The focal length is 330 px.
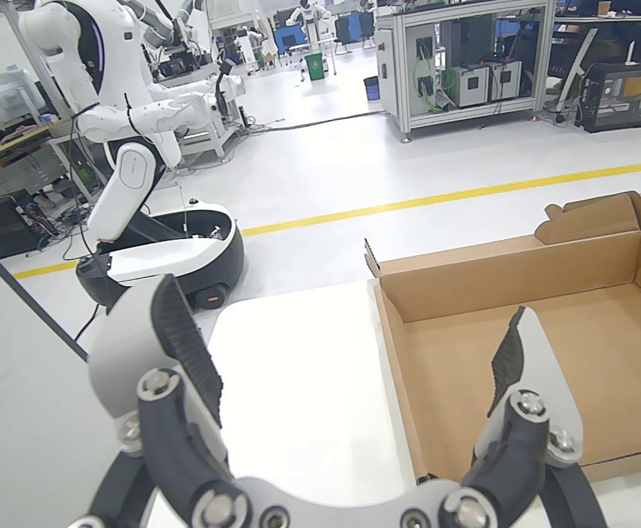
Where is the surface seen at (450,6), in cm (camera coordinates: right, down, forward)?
(94.3, -187.9, 242.0)

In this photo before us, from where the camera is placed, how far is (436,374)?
32.8cm

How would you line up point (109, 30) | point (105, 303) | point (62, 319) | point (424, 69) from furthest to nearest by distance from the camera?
point (424, 69) > point (62, 319) > point (105, 303) > point (109, 30)

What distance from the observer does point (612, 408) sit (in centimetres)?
25.6

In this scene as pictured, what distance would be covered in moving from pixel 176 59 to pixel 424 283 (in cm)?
389.9

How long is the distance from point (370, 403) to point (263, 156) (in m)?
3.204

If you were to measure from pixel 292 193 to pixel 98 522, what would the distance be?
2.488 metres

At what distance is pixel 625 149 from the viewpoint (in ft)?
6.756

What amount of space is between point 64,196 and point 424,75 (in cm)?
343.4

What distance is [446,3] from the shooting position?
2.514 m

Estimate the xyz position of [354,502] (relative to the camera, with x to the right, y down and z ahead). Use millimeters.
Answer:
(27, 199, 257)

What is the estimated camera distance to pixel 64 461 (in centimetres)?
45.3

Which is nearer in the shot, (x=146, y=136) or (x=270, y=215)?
(x=146, y=136)

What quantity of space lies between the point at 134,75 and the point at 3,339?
1.082m

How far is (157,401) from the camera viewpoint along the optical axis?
78 millimetres

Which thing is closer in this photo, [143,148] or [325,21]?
[143,148]

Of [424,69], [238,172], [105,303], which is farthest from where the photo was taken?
[238,172]

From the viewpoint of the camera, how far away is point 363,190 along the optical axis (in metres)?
2.278

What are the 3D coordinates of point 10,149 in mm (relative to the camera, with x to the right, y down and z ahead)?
(-2668, -990, 2915)

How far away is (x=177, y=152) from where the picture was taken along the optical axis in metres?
1.477

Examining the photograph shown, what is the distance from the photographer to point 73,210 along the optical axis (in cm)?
304.6

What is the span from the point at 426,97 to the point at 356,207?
54.40 inches

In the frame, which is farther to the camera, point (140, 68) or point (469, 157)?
point (469, 157)
